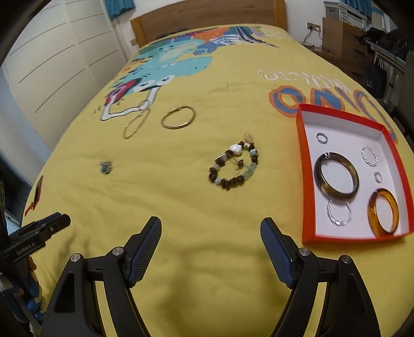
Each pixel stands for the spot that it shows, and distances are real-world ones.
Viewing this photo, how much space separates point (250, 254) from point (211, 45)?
3.328 ft

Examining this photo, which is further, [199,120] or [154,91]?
[154,91]

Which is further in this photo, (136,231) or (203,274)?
(136,231)

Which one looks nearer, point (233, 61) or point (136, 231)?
point (136, 231)

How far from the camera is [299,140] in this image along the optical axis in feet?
0.670

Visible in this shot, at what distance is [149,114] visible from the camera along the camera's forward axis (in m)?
0.340

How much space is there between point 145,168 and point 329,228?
10.65 inches

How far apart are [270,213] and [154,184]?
15.8 cm

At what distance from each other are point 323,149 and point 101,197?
37.1 cm

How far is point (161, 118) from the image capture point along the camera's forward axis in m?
0.314

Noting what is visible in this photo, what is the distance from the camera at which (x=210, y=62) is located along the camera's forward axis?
49.8cm

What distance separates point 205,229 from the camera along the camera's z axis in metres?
0.166

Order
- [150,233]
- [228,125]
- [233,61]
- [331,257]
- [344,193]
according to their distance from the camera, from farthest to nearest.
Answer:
1. [233,61]
2. [228,125]
3. [344,193]
4. [331,257]
5. [150,233]

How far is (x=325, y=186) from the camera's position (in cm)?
15.9

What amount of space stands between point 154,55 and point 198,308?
1.320 meters

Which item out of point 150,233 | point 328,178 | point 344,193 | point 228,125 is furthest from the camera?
point 228,125

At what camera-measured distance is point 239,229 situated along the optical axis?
0.159 meters

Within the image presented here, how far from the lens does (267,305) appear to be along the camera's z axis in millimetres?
105

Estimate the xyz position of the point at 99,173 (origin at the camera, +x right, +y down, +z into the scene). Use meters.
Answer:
(-0.217, 0.007, 0.270)

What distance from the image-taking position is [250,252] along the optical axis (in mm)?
142

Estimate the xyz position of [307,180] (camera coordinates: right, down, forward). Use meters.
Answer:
(0.114, 0.013, 0.156)

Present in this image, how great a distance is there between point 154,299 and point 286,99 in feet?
1.292

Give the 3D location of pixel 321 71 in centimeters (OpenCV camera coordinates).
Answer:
(40.0, -35.1, 37.6)
